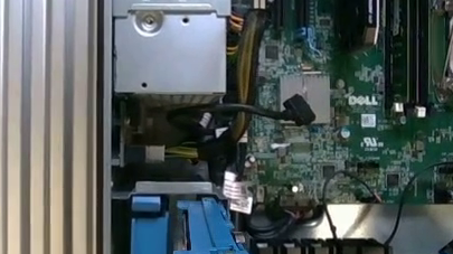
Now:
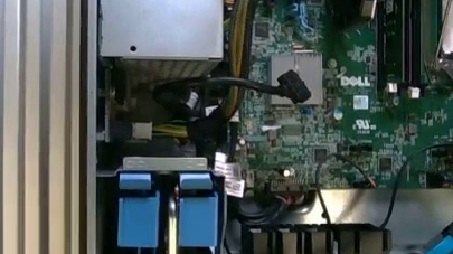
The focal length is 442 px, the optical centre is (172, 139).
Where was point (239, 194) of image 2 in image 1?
[248, 210]
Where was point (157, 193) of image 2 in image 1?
[166, 213]
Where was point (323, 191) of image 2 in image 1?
[331, 207]
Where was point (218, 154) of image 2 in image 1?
[227, 174]
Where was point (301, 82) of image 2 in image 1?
[307, 105]
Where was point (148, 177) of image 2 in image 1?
[157, 200]
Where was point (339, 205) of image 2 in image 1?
[348, 219]
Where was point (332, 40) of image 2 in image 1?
[340, 61]
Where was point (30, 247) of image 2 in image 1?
out of view
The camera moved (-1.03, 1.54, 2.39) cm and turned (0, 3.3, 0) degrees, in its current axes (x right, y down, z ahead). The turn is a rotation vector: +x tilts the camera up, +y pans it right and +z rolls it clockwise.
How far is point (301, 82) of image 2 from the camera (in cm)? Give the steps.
In image 1: (307, 105)
Lens distortion: small
Without the rotation = (307, 105) rotated by (0, -3.3, 0) degrees = (280, 106)
Parallax in y = 106 - 82 = 24 px
Pixels from centre = 106 - 139 = -33 px
Depth = (focal length · move down - pixels from centre · move ahead) / parallax = (442 · 1.54 - (-33) · 2.39) / 24 = (680.68 - (-78.87)) / 24 = 759.55 / 24 = 31.6 cm
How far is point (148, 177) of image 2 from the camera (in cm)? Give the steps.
In image 1: (157, 200)
Lens distortion: small
Without the rotation = (157, 200) rotated by (0, -3.3, 0) degrees = (131, 200)
Parallax in y = 200 - 177 = 23 px
Pixels from centre = 200 - 139 = 61 px
Depth = (focal length · move down - pixels from centre · move ahead) / parallax = (442 · 1.54 - 61 · 2.39) / 23 = (680.68 - 145.79) / 23 = 534.89 / 23 = 23.3 cm
